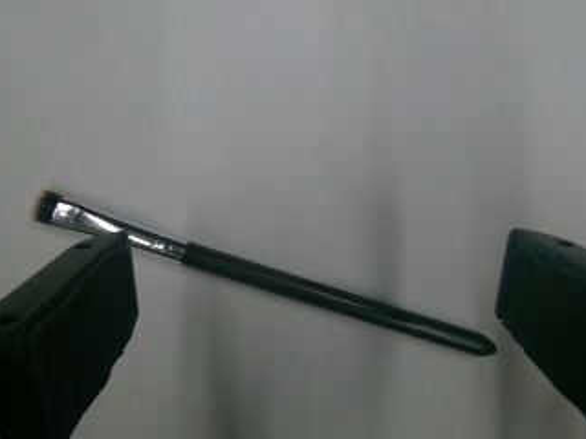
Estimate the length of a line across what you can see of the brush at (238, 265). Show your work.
Physical size ≈ 15.6 cm
Edges: (38, 204), (495, 344)
Size in the image = √((495 − 38)² + (344 − 204)²) = 478 px
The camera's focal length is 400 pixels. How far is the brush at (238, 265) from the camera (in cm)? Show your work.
Distance = focal length × physical size ÷ size in the image = 400 × 15.6 ÷ 478 = 13.1 cm
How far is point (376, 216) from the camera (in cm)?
13.2
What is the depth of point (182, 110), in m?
0.130
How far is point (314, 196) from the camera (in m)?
0.132
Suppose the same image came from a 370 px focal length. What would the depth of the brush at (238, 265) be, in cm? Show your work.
Distance = focal length × physical size ÷ size in the image = 370 × 15.6 ÷ 478 = 12.1 cm
